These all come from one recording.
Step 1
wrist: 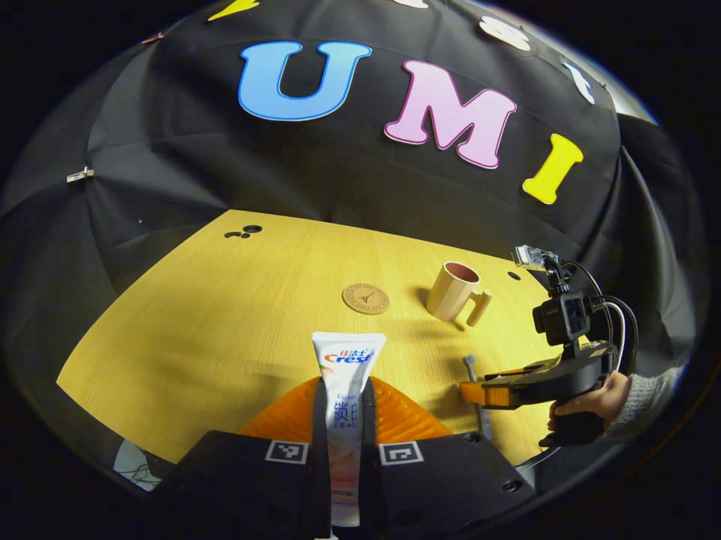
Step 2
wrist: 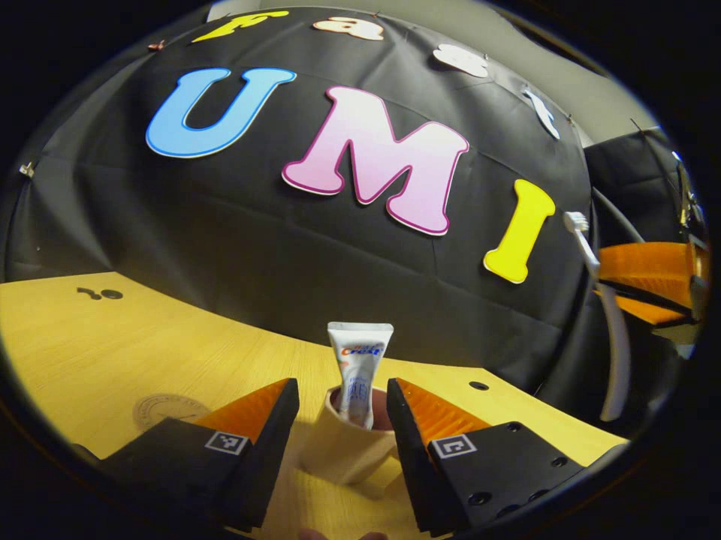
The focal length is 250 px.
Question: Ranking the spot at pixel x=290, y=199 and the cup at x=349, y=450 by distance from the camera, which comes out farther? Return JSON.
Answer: {"value": "spot at pixel x=290, y=199"}

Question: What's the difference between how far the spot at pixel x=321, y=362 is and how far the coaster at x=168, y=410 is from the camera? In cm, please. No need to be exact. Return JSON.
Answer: {"value_cm": 28}

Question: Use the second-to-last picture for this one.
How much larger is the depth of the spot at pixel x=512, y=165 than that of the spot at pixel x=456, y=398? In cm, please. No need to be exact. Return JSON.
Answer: {"value_cm": 27}

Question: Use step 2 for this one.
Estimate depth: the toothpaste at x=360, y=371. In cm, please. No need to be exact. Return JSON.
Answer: {"value_cm": 13}

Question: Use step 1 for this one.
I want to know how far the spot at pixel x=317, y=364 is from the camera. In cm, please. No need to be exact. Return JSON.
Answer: {"value_cm": 31}

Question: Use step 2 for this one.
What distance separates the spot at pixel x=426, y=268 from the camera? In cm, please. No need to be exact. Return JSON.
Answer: {"value_cm": 50}

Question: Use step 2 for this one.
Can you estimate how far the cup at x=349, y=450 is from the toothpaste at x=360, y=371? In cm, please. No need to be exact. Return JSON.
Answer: {"value_cm": 8}

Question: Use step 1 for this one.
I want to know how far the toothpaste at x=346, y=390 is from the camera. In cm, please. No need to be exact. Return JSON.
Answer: {"value_cm": 12}

